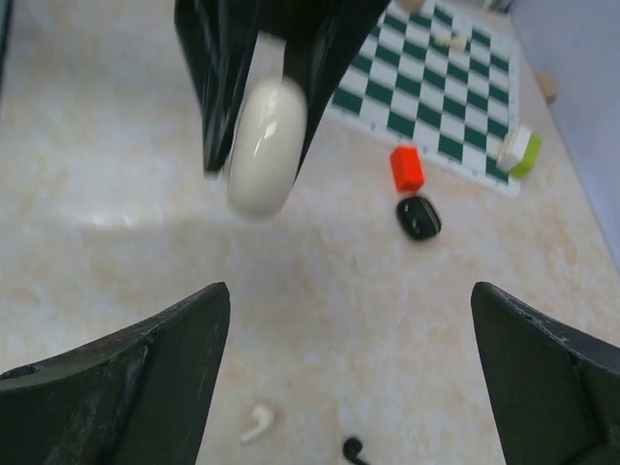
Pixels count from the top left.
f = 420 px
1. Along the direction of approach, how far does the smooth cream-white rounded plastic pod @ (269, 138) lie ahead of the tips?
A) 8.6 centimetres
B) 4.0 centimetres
B)
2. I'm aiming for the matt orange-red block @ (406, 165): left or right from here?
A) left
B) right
B)
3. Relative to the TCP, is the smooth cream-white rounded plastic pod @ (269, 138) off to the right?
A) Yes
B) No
B)
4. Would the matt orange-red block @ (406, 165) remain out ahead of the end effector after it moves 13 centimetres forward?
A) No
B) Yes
B)
